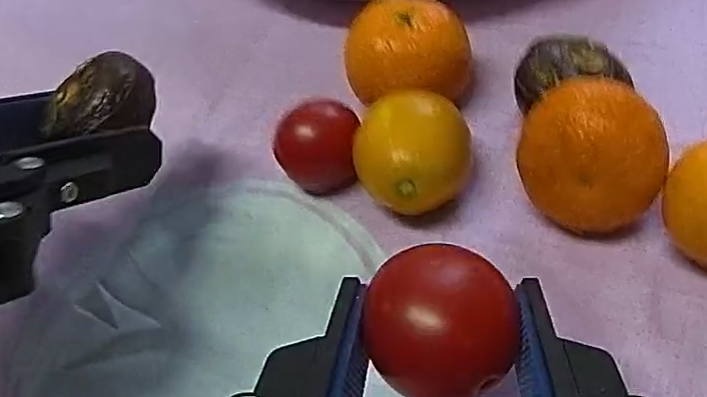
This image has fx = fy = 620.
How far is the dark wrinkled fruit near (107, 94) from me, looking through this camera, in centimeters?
about 17.1 cm
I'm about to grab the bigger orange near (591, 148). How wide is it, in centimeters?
about 4.3 cm
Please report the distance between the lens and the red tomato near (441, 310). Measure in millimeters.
about 103 mm
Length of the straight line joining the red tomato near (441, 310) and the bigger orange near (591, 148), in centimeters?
about 7.5 cm
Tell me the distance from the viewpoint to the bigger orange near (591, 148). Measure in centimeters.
about 16.1 cm
